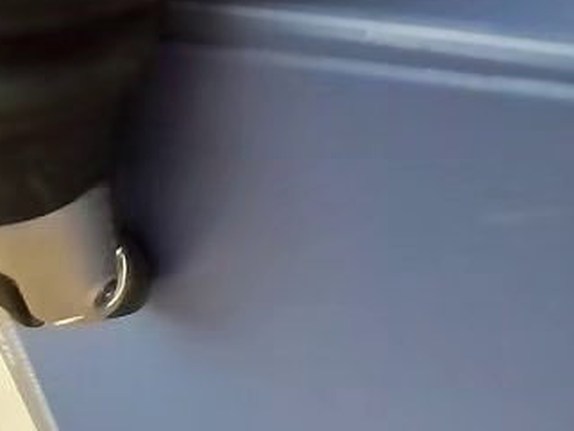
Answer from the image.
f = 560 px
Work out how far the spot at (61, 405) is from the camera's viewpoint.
15 centimeters.
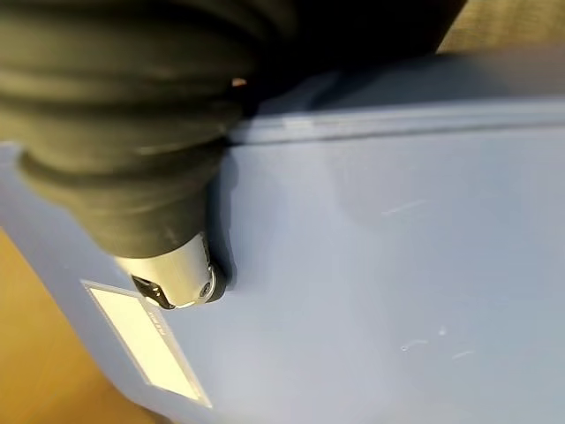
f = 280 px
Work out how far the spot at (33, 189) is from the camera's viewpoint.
9 centimeters.
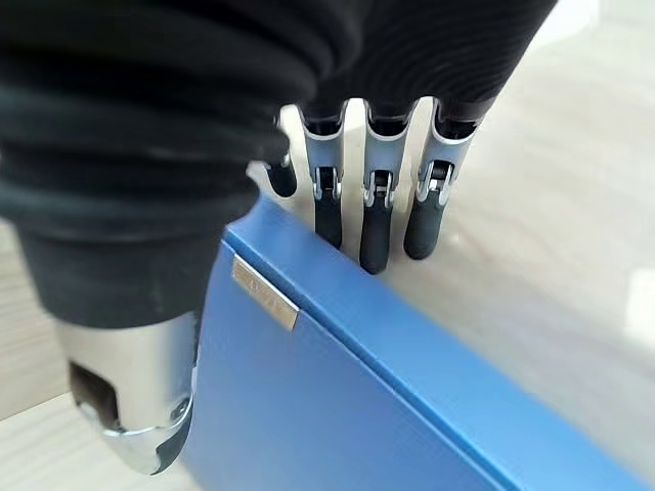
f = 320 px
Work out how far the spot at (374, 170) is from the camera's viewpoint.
14 centimeters.
